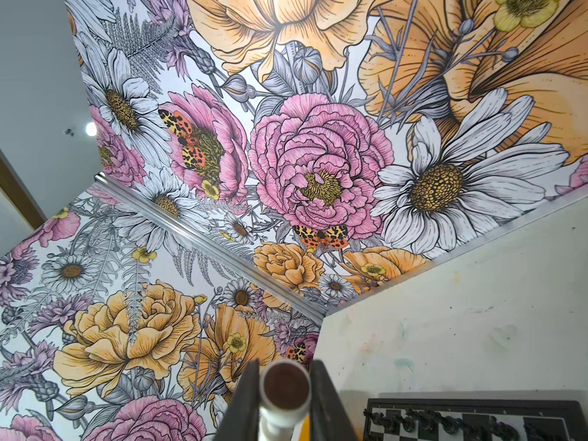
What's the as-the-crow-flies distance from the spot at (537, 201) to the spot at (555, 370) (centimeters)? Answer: 26.6
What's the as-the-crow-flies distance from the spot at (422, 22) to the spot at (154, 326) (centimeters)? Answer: 89.3
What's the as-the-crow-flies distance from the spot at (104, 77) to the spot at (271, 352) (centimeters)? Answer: 87.1
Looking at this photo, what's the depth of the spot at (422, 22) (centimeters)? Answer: 34.6
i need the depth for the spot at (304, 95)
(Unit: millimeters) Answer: 460
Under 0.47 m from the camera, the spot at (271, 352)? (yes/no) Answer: no
